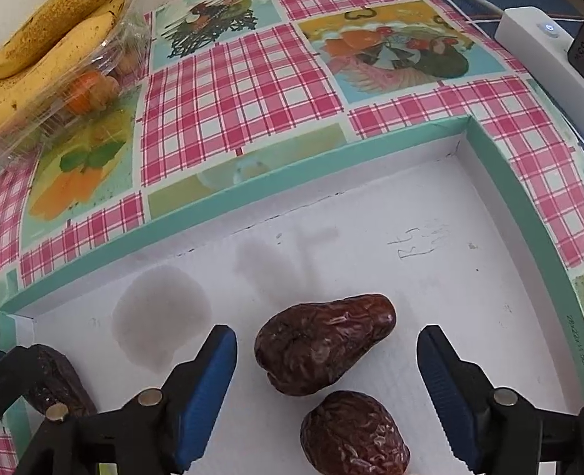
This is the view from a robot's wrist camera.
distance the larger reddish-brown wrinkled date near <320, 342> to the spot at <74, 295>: 14 centimeters
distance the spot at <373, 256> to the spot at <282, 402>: 7 centimeters
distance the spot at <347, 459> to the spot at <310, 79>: 19 centimeters
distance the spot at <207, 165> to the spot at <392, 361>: 13 centimeters
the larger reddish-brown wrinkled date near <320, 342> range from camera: 11 centimeters
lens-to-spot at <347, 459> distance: 9 centimeters
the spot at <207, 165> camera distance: 17 centimeters
